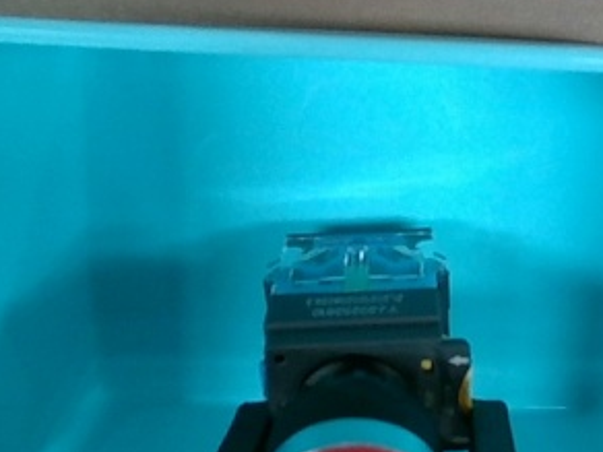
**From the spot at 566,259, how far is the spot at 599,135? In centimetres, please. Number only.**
3.1

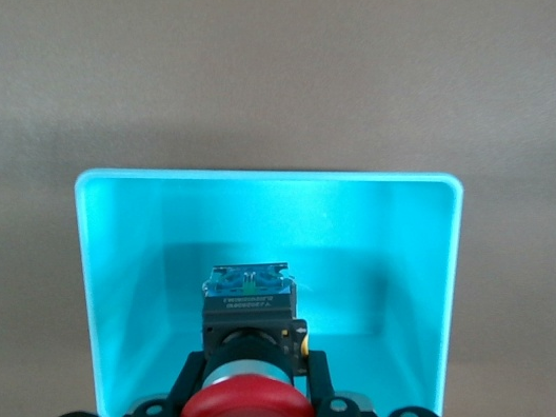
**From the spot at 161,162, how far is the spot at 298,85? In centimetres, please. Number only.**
8.2

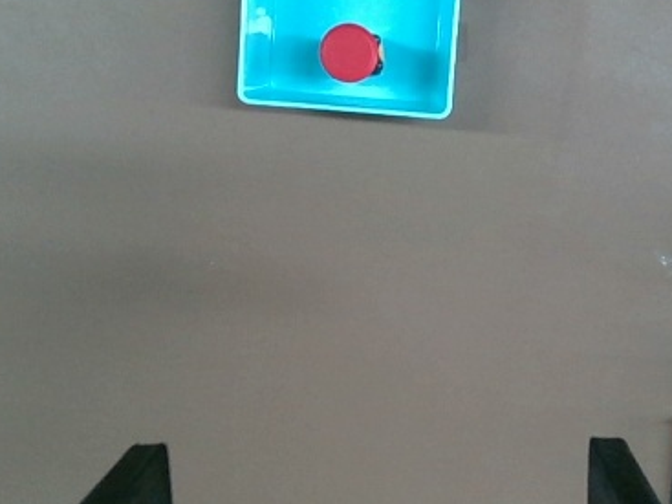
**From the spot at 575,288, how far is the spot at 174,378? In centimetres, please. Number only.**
33.2

